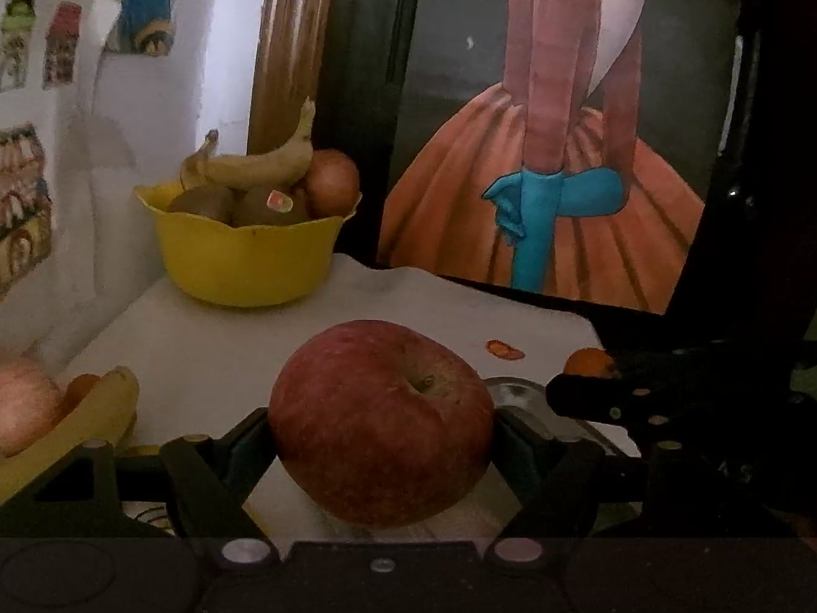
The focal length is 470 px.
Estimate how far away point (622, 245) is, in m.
0.78
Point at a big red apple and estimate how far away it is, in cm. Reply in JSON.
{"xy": [381, 421], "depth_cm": 11.8}
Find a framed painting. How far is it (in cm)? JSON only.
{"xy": [565, 94], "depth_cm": 67.1}
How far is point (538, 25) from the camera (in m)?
0.62
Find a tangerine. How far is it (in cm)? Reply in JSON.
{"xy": [589, 362], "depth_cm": 19.2}
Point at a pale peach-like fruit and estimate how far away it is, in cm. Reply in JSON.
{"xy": [18, 405], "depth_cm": 19.0}
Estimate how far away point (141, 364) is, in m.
0.33
